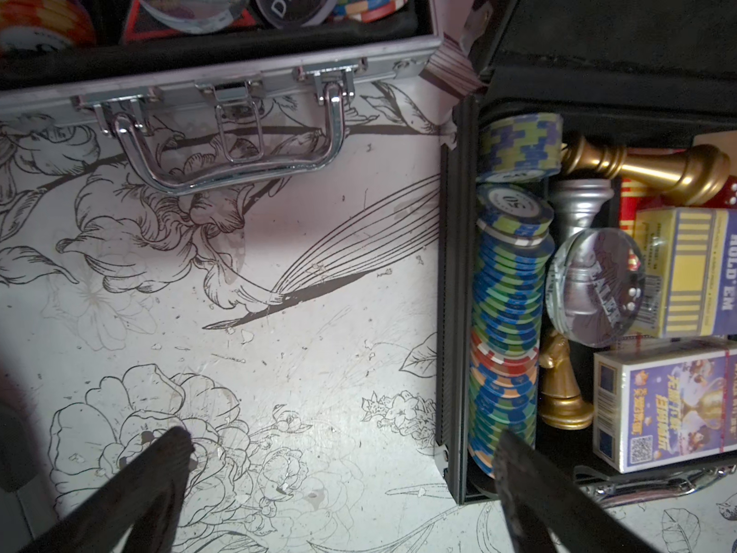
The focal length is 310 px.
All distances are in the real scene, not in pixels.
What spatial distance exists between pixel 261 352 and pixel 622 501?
0.892 feet

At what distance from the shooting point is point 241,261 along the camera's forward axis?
0.166 meters

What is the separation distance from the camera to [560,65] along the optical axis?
155mm

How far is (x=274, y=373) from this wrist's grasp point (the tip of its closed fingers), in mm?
94

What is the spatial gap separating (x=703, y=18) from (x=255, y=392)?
28.4cm

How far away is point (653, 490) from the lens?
24.3 centimetres

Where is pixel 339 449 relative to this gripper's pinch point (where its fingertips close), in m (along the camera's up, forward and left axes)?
(-0.051, 0.096, 0.011)

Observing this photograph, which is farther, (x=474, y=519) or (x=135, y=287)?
(x=474, y=519)

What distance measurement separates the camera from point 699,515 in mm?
270

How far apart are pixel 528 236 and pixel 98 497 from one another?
7.11 inches

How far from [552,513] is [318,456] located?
0.460 feet

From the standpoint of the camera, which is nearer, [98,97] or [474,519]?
[98,97]

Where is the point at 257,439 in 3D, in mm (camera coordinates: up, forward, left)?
(-90, 179, 66)

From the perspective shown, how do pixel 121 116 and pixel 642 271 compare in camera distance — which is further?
pixel 642 271

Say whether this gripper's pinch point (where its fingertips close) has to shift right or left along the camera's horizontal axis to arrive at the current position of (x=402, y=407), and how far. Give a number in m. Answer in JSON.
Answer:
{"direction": "right", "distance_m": 0.029}

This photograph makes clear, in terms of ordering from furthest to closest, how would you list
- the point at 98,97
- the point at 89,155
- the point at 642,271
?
the point at 642,271
the point at 89,155
the point at 98,97

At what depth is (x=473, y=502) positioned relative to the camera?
7.00 inches

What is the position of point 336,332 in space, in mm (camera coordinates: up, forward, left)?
(-31, 183, 20)

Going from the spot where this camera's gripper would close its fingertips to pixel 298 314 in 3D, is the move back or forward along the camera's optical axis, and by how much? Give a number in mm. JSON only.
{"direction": "forward", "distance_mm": 81}

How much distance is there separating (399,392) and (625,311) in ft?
0.439

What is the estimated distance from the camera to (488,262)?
16.8 cm

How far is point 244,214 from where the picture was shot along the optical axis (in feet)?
0.538

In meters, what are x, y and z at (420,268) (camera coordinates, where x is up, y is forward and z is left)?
(0.005, 0.191, -0.030)

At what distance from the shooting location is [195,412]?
0.169 meters

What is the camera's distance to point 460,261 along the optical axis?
16.4 cm

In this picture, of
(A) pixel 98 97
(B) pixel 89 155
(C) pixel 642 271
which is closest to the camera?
(A) pixel 98 97

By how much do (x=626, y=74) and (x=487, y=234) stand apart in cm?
9.9
